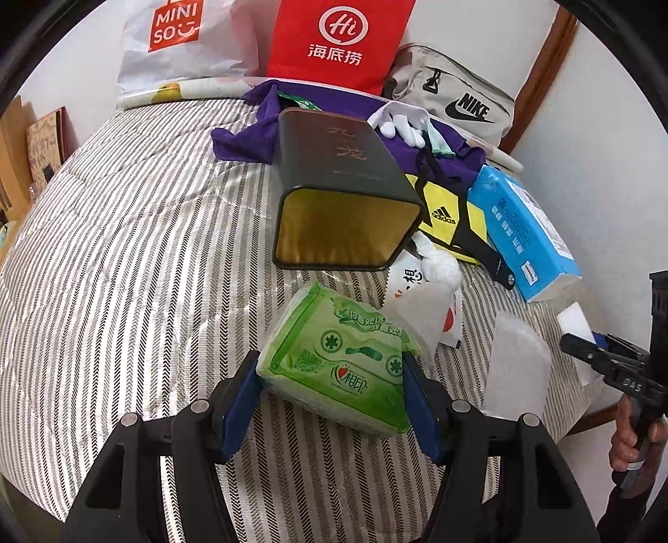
Q: Depth estimate for pixel (x=372, y=491), please. Answer in cm. Leave out the unit.
A: 10.0
Q: Which one is deeper in the image, pixel (x=302, y=165) or pixel (x=225, y=177)?
A: pixel (x=225, y=177)
Q: Does the camera see pixel (x=159, y=278) from a shorter distance than pixel (x=461, y=100)?
A: yes
Q: In this picture, how far from the camera is pixel (x=417, y=409)? Answer in cm. Leave out the unit.
A: 8.4
Q: What's the depth of pixel (x=475, y=123) in this frame? Answer in cm. Leave out the unit.
A: 40.7
Q: Compute the norm of the vector from pixel (x=372, y=491) to pixel (x=461, y=100). Answer in cm. Leave out the unit.
A: 62.1
